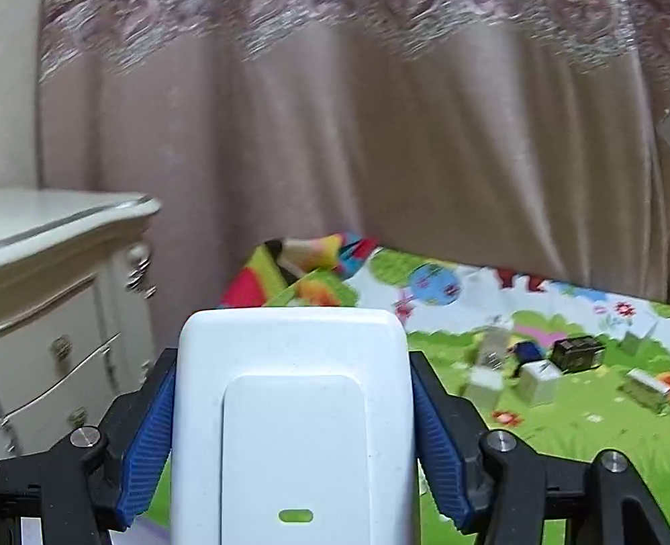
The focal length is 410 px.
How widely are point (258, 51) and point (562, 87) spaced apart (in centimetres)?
50.4

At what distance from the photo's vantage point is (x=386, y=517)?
0.084 m

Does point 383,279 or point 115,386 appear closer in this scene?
point 115,386

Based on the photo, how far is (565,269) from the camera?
0.700m

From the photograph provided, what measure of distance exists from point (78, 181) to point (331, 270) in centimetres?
55.3

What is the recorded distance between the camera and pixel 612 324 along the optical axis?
0.634 meters

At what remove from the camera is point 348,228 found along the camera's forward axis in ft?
2.632

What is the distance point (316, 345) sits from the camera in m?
0.101

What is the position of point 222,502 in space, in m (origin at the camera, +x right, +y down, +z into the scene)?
(-0.024, 0.053, 0.081)

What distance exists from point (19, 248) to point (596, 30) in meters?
0.826

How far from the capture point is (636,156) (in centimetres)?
54.6

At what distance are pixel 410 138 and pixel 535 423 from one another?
0.487m

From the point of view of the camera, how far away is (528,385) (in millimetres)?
459

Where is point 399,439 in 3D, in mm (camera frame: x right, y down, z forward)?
(16, 40, 93)

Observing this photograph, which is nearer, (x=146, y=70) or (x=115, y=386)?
(x=115, y=386)

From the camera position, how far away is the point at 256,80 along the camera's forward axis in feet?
2.023

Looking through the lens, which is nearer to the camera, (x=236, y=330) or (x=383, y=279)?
(x=236, y=330)
